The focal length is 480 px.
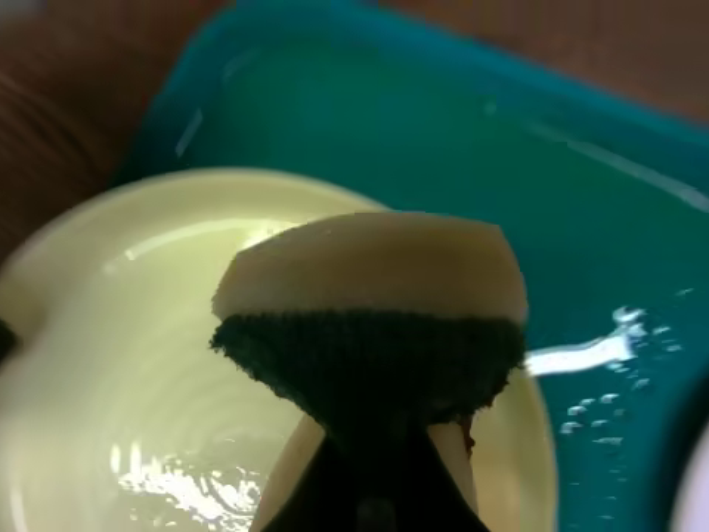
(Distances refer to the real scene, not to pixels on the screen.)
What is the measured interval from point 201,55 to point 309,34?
46 millimetres

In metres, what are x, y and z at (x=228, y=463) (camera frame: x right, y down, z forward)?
(-0.043, 0.067, 0.165)

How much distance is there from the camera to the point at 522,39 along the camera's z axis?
7.50 inches

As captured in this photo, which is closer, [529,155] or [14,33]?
[529,155]

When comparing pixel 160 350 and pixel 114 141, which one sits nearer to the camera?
pixel 160 350

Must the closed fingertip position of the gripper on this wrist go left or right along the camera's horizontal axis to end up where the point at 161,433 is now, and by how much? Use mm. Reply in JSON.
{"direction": "left", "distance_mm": 69}

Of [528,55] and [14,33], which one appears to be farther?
[14,33]

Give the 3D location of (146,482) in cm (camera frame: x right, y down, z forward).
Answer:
(-7.0, 7.3, 16.4)

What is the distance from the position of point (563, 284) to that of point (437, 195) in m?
0.056

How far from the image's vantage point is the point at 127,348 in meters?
0.164

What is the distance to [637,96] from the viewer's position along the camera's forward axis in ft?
0.582

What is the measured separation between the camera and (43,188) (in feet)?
0.724

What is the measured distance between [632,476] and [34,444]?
195 millimetres

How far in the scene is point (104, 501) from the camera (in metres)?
0.161

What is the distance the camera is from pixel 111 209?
0.147 meters

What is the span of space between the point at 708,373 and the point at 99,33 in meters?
0.291

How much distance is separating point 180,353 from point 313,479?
0.373ft

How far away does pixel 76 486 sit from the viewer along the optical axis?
0.160 meters

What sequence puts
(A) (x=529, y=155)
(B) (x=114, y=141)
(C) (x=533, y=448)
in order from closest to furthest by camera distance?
(C) (x=533, y=448) < (A) (x=529, y=155) < (B) (x=114, y=141)

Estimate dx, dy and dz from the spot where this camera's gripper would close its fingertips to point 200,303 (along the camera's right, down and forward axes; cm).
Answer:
(-5.6, -2.2, 7.0)

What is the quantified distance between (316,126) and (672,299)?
147 mm

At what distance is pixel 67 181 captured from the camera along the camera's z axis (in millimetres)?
219

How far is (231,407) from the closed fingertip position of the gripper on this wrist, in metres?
0.086

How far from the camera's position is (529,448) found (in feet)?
0.486

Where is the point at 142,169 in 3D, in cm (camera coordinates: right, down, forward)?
(-8.8, -4.0, 20.2)

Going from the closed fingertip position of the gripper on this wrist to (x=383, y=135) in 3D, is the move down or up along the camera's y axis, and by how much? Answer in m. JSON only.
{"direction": "up", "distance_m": 0.086}

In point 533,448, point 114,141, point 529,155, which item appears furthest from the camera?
point 114,141
